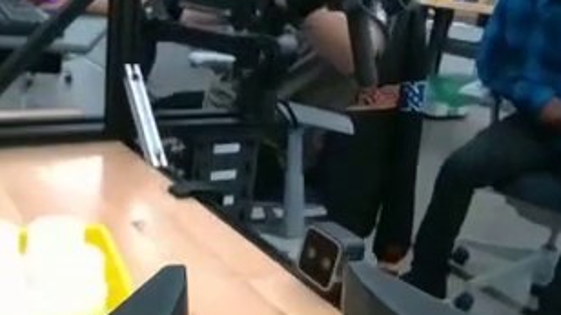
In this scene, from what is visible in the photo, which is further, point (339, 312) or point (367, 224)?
point (367, 224)

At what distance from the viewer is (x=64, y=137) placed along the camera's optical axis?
2.504 ft

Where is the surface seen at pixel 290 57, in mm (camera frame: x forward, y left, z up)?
(942, -13, 156)

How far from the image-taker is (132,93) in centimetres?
76.8

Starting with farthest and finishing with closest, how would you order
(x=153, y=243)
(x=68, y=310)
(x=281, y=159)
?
(x=281, y=159), (x=153, y=243), (x=68, y=310)

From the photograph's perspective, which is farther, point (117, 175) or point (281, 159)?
point (281, 159)

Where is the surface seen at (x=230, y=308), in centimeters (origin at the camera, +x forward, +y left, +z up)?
(44.6, 3.9, -11.6)

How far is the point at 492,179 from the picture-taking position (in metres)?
1.798

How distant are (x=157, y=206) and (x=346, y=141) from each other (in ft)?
3.528

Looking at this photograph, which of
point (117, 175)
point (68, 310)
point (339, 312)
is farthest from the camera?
point (117, 175)

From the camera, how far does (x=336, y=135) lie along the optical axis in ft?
5.382

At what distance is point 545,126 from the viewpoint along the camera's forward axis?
5.856 feet

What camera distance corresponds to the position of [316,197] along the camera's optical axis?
174.9cm

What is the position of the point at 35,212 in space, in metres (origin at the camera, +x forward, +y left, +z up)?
(0.554, 0.241, -0.054)

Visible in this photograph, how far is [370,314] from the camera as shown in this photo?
0.092 meters

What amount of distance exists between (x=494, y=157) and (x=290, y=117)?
3.283ft

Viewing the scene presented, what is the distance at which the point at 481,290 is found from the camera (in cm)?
200.6

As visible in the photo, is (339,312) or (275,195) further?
(275,195)

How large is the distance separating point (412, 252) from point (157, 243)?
57.10 inches

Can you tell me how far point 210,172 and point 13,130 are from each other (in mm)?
300

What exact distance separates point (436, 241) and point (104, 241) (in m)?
1.580

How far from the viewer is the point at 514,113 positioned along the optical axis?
6.152 ft

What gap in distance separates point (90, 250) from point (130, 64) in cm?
46.9
